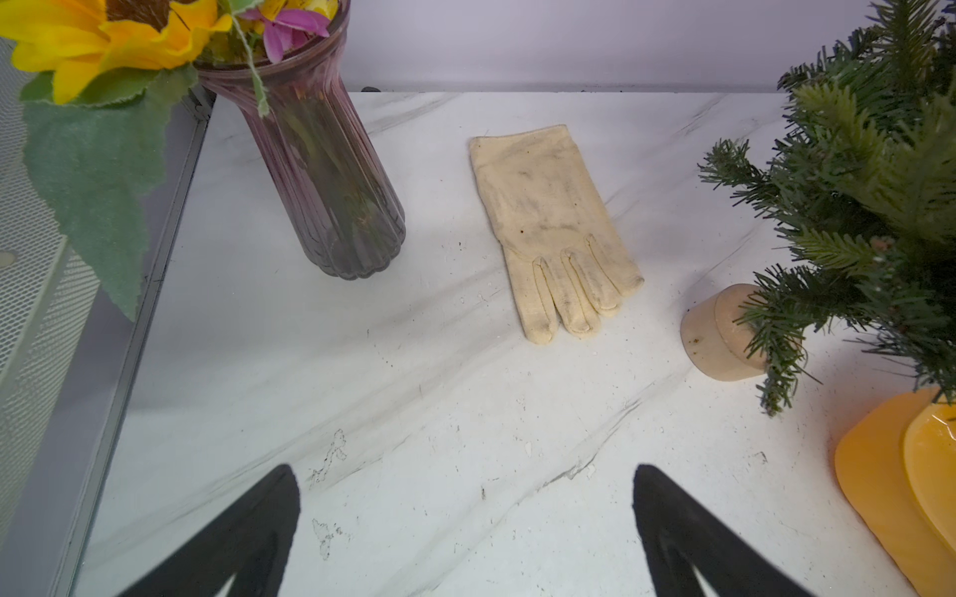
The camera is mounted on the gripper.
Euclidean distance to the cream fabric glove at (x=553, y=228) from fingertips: 12 in
